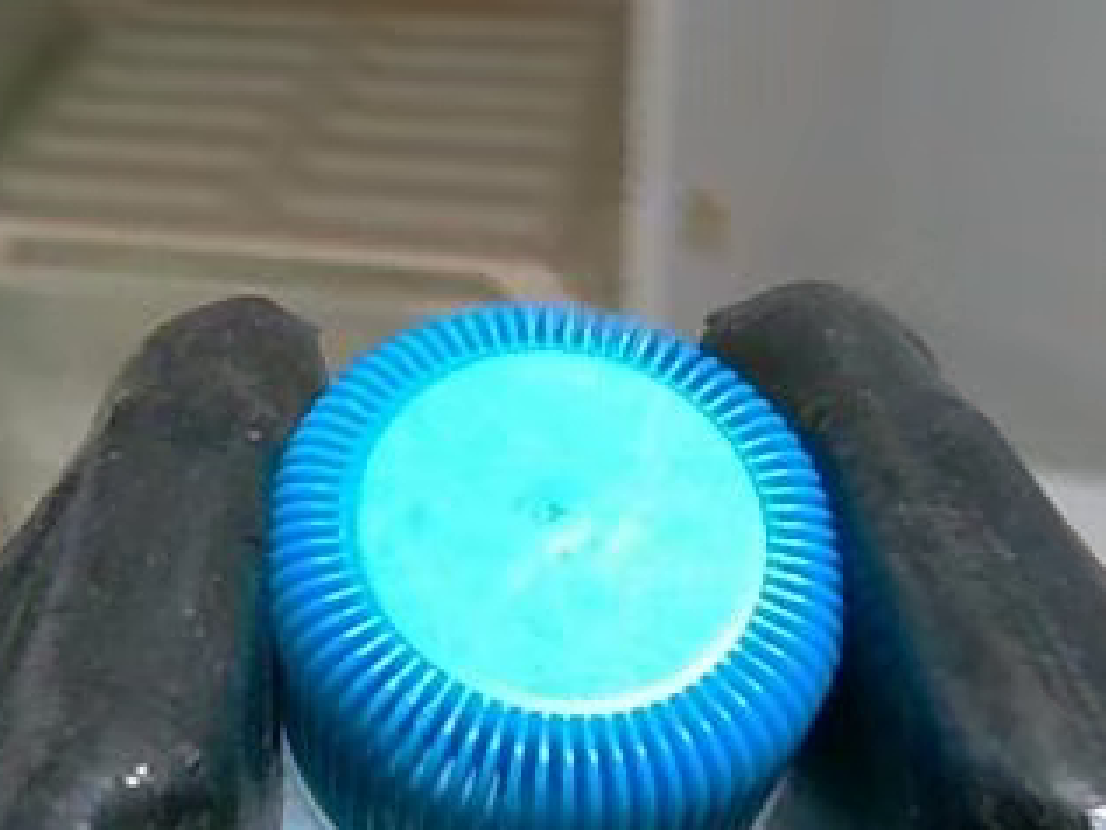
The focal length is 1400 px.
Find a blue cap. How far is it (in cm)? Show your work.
Location: (554, 555)
Endpoints: (274, 618), (838, 618)
Apparent size = 838 - 274 = 564 px
Actual size ≈ 2.8 cm
Distance = focal length · actual size / apparent size = 1400 · 2.8 / 564 = 7.0 cm
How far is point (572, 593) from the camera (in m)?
0.069
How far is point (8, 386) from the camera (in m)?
0.756
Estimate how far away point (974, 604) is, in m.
0.063
